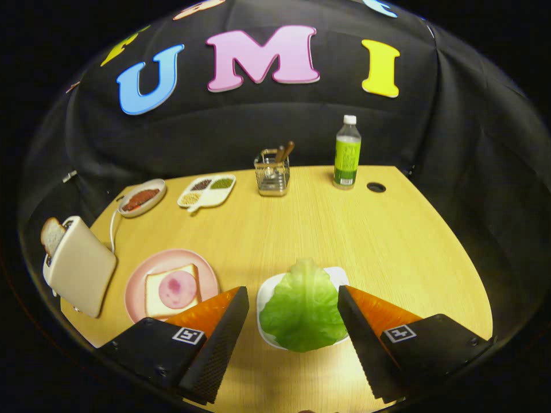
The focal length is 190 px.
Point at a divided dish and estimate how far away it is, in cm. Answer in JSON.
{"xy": [207, 191], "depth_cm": 50.6}
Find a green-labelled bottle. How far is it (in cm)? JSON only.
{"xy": [347, 153], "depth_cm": 41.3}
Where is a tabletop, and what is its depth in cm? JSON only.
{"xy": [325, 229], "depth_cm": 37.4}
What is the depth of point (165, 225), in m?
0.409
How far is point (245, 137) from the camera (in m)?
0.596
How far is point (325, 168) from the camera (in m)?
0.609
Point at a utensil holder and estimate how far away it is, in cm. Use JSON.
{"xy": [272, 172], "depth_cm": 44.4}
